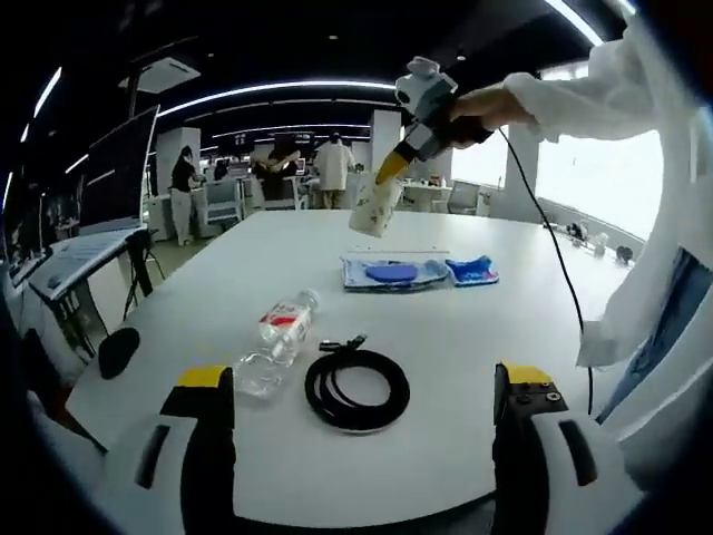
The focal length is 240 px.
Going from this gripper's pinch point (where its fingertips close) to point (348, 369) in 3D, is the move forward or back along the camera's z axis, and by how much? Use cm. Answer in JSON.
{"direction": "forward", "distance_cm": 12.7}

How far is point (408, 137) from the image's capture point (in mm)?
256

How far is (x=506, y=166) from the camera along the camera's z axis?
267.5cm

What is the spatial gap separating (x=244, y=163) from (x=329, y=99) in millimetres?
2934

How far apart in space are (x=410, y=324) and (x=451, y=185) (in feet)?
15.368

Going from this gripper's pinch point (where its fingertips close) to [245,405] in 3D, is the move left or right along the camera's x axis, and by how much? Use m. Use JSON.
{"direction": "left", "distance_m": 0.120}

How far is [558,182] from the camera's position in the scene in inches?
73.18

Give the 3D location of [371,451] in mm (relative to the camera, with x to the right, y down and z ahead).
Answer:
(6, 164, 158)

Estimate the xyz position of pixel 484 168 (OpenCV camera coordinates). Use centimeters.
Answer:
(197.9, -158.9, 329.2)

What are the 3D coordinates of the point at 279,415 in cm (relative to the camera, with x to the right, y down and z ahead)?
(-8.4, 14.8, 18.6)

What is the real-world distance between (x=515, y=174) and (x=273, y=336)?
3396mm

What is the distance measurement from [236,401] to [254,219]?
916mm

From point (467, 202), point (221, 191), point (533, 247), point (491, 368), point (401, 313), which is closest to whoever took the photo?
point (491, 368)

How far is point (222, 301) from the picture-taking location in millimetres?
361

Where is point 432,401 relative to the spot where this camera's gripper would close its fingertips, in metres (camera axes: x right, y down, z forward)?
(0.075, 0.094, 0.086)

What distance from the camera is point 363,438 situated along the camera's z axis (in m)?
0.171

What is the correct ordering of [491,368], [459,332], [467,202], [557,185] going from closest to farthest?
[491,368] → [459,332] → [557,185] → [467,202]

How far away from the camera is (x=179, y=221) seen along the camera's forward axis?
270.1cm

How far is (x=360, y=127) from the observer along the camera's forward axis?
222.90 inches

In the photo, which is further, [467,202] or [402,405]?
[467,202]

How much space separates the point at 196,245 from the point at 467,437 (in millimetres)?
3736

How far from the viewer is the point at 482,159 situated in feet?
10.794

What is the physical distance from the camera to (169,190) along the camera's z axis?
2.541m

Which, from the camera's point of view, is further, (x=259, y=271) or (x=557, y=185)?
(x=557, y=185)

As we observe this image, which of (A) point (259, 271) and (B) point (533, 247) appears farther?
(B) point (533, 247)

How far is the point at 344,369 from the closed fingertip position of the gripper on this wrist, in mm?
146

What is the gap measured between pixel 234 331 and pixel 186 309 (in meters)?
0.132
